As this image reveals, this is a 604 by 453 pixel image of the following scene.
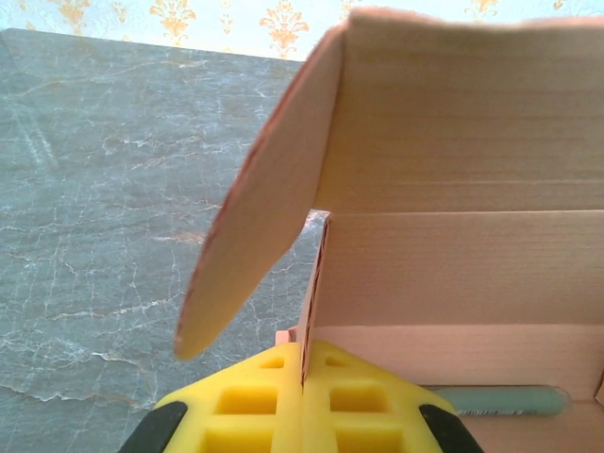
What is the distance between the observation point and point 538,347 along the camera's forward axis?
157 millimetres

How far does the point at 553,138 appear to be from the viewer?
71 millimetres

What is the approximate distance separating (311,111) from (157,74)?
0.414 meters

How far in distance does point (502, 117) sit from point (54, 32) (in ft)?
2.054

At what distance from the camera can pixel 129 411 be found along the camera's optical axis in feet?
0.534

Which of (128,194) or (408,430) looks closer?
(408,430)

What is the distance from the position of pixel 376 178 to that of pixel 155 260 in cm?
18.0

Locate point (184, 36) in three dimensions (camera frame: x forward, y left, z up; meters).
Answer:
(0.471, 0.144, 0.244)

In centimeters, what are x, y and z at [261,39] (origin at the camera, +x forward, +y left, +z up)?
(45.5, 4.4, 23.2)

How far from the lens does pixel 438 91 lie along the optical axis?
6.0 cm

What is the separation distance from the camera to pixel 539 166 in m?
0.078

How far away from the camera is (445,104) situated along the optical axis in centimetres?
6.3

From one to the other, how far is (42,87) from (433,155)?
0.439 meters

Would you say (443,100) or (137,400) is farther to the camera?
(137,400)

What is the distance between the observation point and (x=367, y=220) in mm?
92

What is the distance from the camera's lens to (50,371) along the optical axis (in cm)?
17.3

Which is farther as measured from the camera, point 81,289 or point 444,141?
point 81,289
